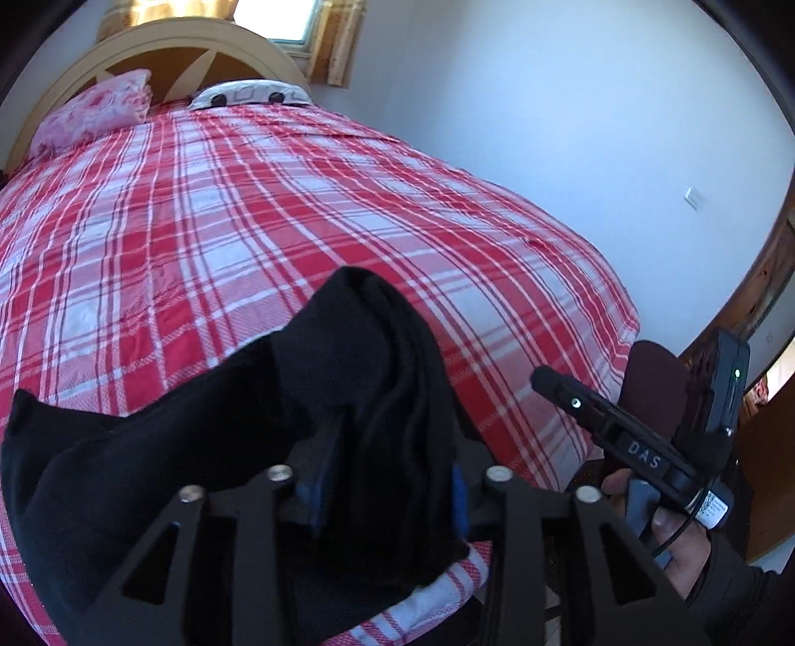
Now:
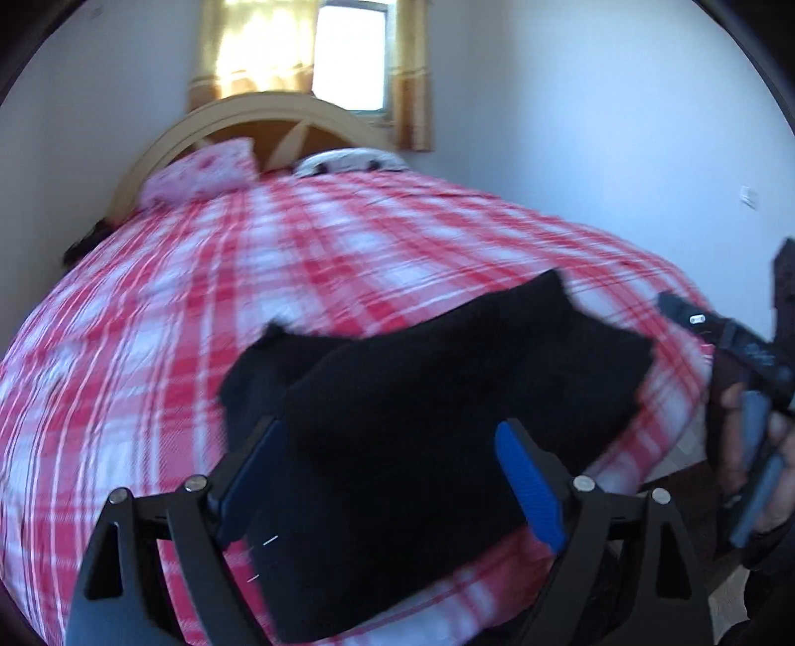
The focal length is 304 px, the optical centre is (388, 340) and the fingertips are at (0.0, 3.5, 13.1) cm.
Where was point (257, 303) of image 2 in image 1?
[64, 307]
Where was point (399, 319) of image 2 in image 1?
[189, 336]
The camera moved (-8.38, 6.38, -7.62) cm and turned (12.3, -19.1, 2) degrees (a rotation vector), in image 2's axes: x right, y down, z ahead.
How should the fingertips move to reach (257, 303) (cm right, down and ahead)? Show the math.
Same point in image 1: (64, 307)
Lens distortion: too large to triangulate
Estimated depth: about 32.9 cm
Right of the camera: about -15.3 cm
Down from the camera: about -4.2 cm
From the fingertips = (right, down, depth) - fingertips = (-15.3, -4.2, 32.9) - (0.0, 3.5, 13.1) = (-15.3, -7.7, 19.8) cm
If I closed now, would that point be between the fingertips? no
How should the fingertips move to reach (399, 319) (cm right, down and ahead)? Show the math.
Same point in image 1: (189, 336)
Lens distortion: too large to triangulate
Estimated depth: about 29.5 cm
Right of the camera = (x - centre x) * depth / focal length = (399 - 388) * 29.5 / 304 = 1.1 cm
Down from the camera = (y - centre y) * depth / focal length = (319 - 340) * 29.5 / 304 = -2.0 cm
From the fingertips = (right, down, depth) - fingertips = (1.1, -2.0, 29.5) - (0.0, 3.5, 13.1) = (1.1, -5.5, 16.4) cm
If I closed now, would that point be between the fingertips? no
